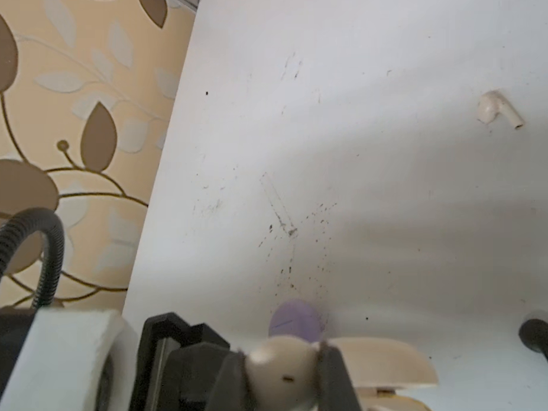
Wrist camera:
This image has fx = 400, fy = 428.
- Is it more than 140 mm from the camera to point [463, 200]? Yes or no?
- Yes.
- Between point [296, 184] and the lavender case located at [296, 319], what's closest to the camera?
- The lavender case located at [296, 319].
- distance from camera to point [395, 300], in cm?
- ~28.4 cm.
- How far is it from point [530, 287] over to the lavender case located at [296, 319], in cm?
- ~16.2 cm.
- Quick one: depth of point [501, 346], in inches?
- ~9.1 in.
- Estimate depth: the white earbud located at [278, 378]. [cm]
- ~9.2 cm.
